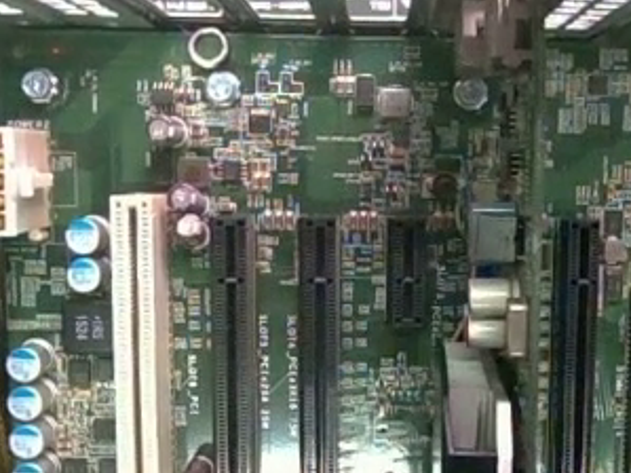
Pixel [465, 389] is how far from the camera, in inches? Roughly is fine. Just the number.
6
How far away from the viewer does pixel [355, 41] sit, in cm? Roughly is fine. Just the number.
20
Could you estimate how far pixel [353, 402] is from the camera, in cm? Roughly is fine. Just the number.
20
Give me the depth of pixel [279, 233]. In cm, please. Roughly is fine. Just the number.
20
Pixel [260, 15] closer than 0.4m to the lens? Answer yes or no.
Yes
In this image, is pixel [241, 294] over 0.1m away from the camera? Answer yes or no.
Yes
